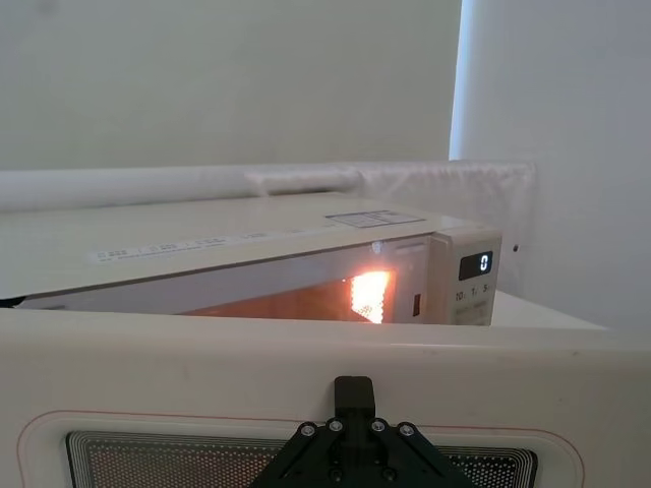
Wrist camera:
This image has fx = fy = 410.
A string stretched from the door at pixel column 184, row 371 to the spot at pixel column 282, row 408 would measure 1.7 inches.
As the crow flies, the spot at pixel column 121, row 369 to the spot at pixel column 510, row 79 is 41.7 inches.
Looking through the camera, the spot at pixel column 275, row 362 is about 6.5 inches away.
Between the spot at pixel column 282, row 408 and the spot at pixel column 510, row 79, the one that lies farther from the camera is the spot at pixel column 510, row 79.
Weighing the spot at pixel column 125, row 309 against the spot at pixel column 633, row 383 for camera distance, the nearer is the spot at pixel column 633, row 383.
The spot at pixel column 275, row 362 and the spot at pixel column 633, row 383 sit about 6.0 inches from each other.
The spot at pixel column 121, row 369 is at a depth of 6.5 inches.
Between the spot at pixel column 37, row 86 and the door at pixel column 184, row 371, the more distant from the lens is the spot at pixel column 37, row 86.
